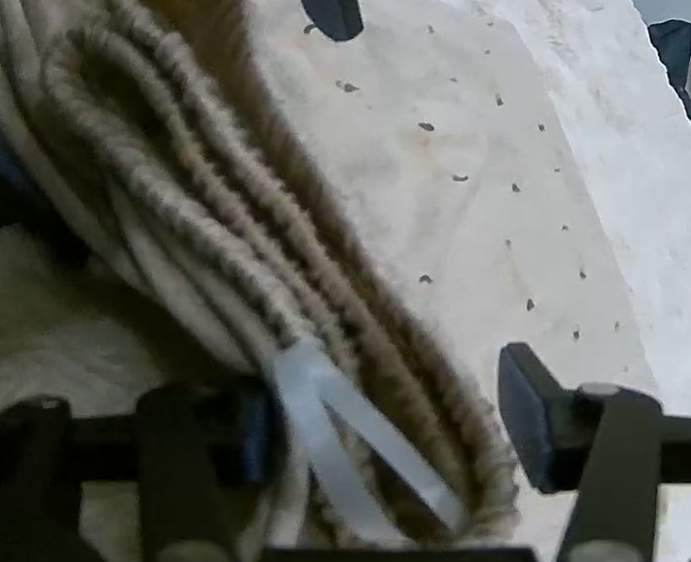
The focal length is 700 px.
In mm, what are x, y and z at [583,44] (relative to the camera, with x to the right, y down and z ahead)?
(264, -260, 715)

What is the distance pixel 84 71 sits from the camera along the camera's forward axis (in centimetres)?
14.4

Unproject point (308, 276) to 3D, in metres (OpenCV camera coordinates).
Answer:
(-0.007, -0.001, 0.131)

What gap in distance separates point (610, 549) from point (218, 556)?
3.7 cm

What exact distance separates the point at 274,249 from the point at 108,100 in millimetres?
51

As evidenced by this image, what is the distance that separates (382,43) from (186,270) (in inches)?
8.45

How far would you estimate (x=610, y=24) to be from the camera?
0.960 meters

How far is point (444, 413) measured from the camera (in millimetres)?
129

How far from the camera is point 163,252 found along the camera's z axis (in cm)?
13.3

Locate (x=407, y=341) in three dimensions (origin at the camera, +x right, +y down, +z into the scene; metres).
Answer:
(0.012, 0.011, 0.131)

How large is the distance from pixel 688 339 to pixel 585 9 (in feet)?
1.602

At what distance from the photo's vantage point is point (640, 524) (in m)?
0.064

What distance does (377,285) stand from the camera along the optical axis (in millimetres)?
132

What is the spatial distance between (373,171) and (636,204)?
17.88 inches

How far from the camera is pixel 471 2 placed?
45.7 centimetres

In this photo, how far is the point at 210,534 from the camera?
2.61 inches

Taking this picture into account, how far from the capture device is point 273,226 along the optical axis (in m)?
0.132
